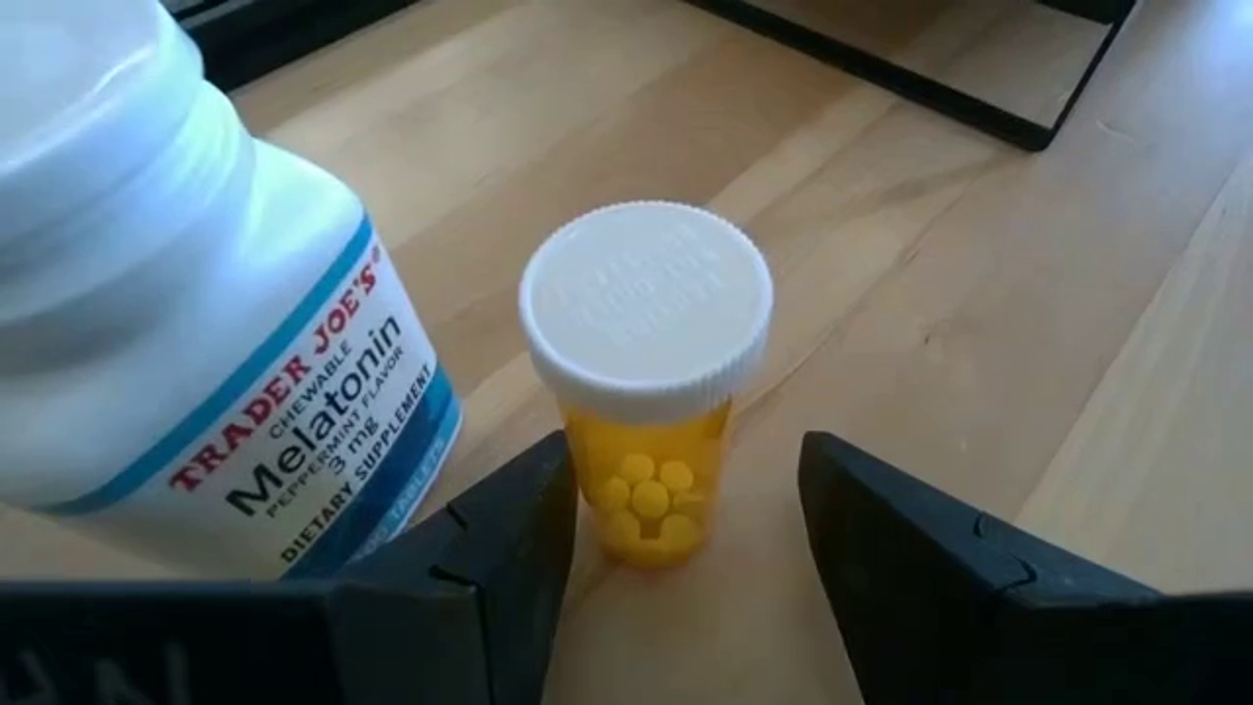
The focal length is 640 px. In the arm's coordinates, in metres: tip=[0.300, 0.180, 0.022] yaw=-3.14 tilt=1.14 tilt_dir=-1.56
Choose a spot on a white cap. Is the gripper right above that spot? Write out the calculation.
White cap: at (647, 382)
Where the gripper would land: (689, 467)
Gap right in the image: about -0.008 m
Gap up in the image: about -0.021 m (measured parallel to the ground, though from here the point appears above the landing spot)
Image right, in the arm's axes = (cos(yaw), sin(yaw)) = (cos(-3.14), sin(-3.14)) = (-1.000, -0.002)
Image up, in the arm's axes = (-sin(yaw), cos(yaw)) = (0.002, -1.000)
Move = gap right * image right + gap up * image up = -0.008 * (-1.000, -0.002) + (-0.021) * (0.002, -1.000) = (0.008, 0.021) m
Goal = tip + move = (0.300, 0.180) + (0.008, 0.021) = (0.308, 0.201) m
Distance to move = sqrt(0.008^2 + 0.021^2) = 0.022 m
Lined up (within 0.02 m)? 0.022 >= 0.02, so no
